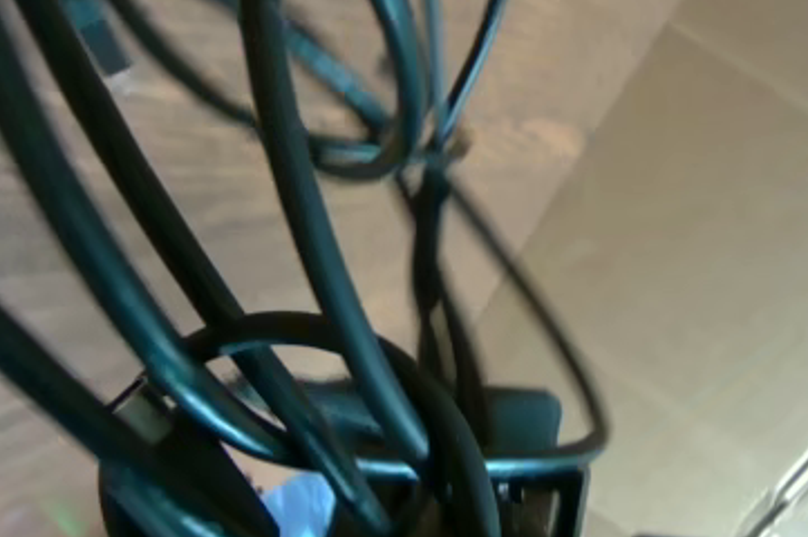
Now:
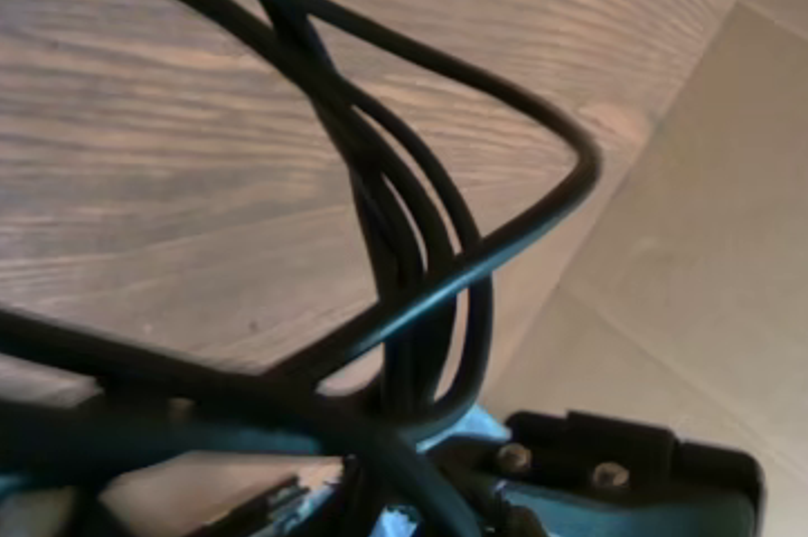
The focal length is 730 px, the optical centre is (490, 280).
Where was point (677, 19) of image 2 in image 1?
[609, 41]
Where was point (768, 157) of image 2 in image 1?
[693, 169]
